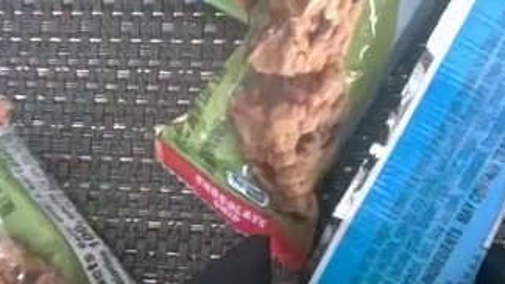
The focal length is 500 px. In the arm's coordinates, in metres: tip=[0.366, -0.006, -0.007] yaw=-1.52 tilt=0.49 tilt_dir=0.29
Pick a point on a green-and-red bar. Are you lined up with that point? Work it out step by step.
Green-and-red bar: pixel (293, 134)
Spot straight below the gripper: (373, 265)
Offset right in the picture ~ -0.013 m
Offset up in the picture ~ 0.025 m
Picture right, in the arm's axes = (cos(yaw), sin(yaw)) = (cos(-1.52), sin(-1.52)) = (0.051, -0.999)
Picture up, in the arm's axes = (-sin(yaw), cos(yaw)) = (0.999, 0.051)
Move = offset right * picture right + offset up * picture up = -0.013 * (0.051, -0.999) + 0.025 * (0.999, 0.051) = (0.024, 0.014) m
New position = tip + move = (0.366, -0.006) + (0.024, 0.014) = (0.390, 0.008) m
Distance to move = sqrt(0.024**2 + 0.014**2) = 0.028 m
Lined up (within 0.02 m)? 0.028 >= 0.02, so no
